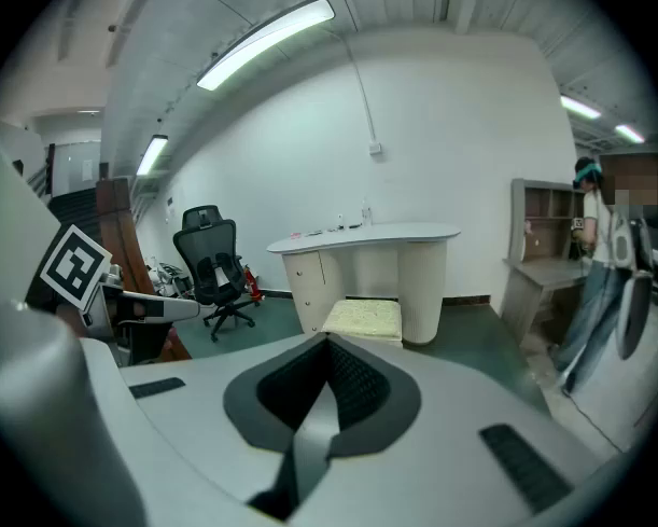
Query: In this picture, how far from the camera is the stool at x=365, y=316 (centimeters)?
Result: 75.8
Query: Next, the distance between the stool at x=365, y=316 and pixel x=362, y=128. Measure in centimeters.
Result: 133.7
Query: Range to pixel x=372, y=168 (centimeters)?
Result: 112.4
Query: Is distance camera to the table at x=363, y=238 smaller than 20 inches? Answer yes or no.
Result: No.
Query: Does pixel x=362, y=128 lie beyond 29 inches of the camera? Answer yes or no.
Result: Yes.
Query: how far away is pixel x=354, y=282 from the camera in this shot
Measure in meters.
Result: 1.541
